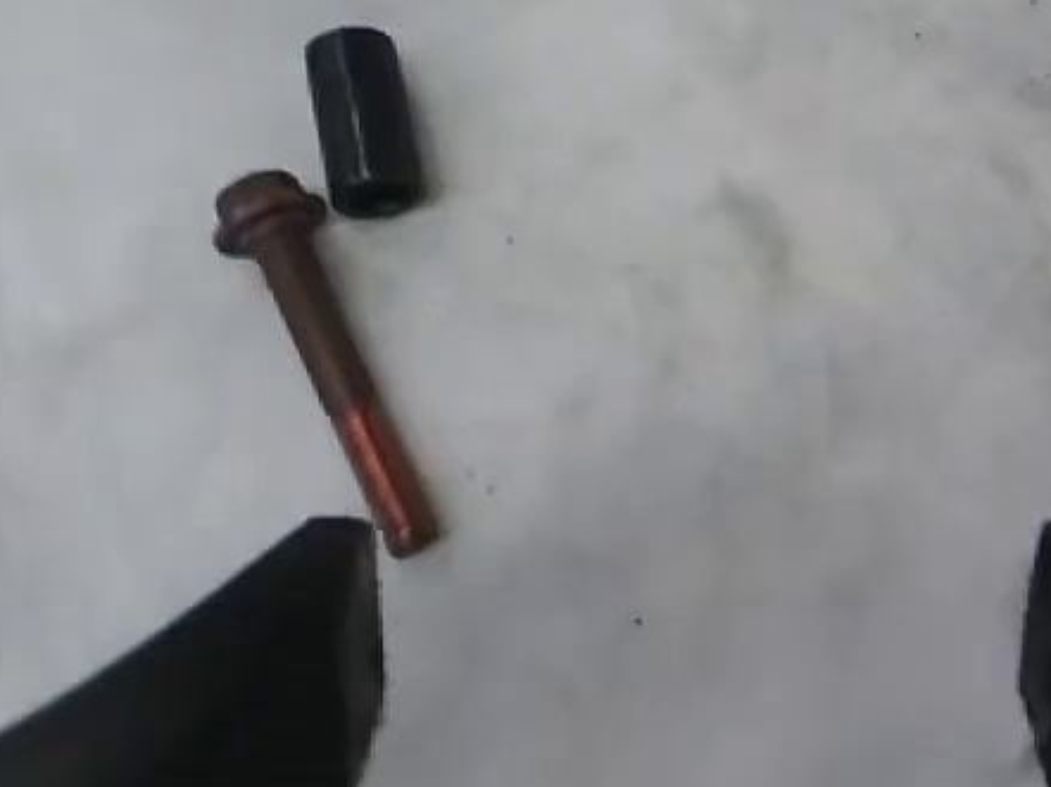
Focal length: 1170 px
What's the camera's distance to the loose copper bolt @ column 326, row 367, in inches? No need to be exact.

It's 8 in away.

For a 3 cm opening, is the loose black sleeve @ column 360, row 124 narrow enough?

Yes

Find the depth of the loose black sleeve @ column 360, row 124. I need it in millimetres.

Around 216 mm.

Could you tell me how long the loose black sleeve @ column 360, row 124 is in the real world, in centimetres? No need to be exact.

Maybe 4 cm.

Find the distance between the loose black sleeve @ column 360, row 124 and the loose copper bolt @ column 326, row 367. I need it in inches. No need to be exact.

~2 in

